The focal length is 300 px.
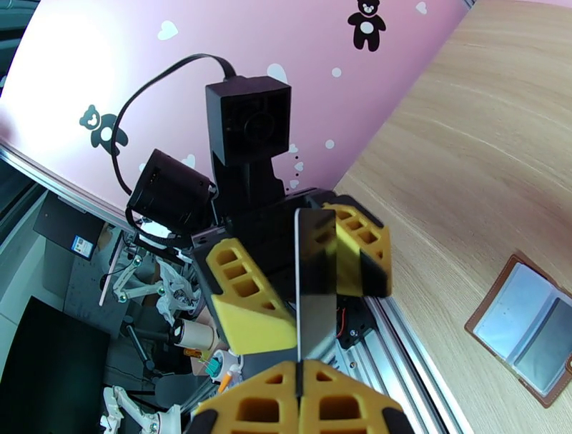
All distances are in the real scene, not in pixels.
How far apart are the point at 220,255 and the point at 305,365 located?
3.30 inches

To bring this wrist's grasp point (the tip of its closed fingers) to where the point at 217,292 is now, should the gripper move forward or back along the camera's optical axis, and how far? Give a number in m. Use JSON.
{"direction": "forward", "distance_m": 0.039}

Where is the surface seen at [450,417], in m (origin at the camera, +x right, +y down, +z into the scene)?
(0.176, 0.224, 0.257)

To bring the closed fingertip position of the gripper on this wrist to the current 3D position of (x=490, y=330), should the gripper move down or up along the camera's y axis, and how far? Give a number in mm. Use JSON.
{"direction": "down", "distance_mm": 68}

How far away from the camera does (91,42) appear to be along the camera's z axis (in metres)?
0.429

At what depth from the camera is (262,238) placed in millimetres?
188

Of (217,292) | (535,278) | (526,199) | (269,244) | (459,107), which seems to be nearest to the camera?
(217,292)

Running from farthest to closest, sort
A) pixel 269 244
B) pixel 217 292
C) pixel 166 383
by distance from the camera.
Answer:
pixel 166 383
pixel 269 244
pixel 217 292

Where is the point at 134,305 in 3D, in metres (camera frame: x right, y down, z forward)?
(-1.688, 0.830, 2.674)

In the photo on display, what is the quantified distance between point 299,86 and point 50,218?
77.9 cm

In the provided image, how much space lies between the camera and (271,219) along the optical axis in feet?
0.619

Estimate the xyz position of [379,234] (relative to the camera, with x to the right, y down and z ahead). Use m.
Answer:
(0.044, 0.005, 0.162)

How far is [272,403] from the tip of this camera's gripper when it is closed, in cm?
2.3

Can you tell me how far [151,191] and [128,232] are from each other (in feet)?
2.036

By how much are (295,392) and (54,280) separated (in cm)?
359.4

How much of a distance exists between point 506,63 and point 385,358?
546mm

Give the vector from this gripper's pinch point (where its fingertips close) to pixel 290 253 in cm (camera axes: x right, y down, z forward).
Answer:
(-0.7, -3.0, 10.9)

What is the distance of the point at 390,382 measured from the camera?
1.152 ft

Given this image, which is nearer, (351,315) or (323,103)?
(351,315)

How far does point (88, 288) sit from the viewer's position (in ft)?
8.455

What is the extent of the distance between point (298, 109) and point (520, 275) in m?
0.554

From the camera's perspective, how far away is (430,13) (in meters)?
0.557

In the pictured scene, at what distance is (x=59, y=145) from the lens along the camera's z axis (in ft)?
1.706

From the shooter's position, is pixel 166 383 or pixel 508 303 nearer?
pixel 508 303

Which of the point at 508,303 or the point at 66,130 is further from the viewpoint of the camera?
the point at 66,130

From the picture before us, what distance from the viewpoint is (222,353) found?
2.191 feet

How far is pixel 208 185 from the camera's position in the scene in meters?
0.246
